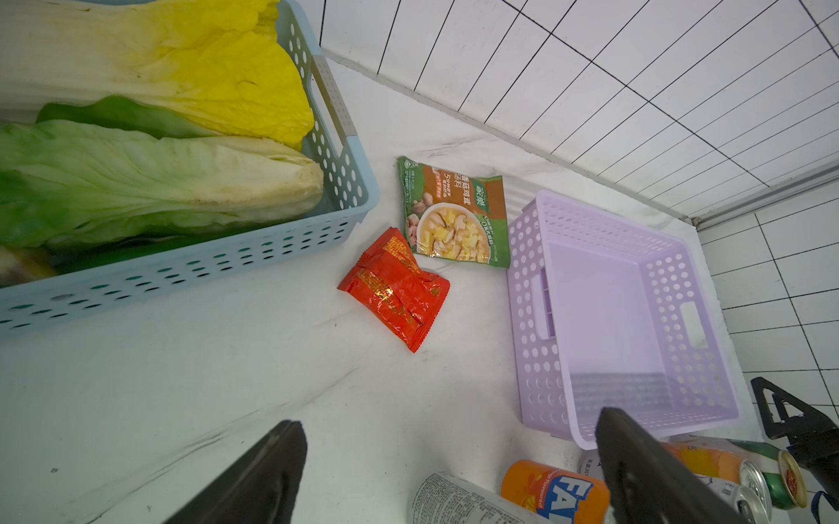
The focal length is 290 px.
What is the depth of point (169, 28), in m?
0.20
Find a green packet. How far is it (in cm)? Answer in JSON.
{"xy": [455, 210], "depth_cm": 37.0}
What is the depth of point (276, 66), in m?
0.22
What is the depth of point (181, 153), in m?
0.19
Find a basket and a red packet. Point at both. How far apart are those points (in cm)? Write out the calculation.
Basket: pixel (616, 341), depth ≈ 45.3 cm
Red packet: pixel (400, 291), depth ≈ 29.3 cm
Offset across the image ≈ 32.6 cm
Depth offset = 45.3 - 29.3 = 16.0 cm
Distance = √(offset across the image² + depth offset²) = √(32.6² + 16.0²) = 36.3 cm
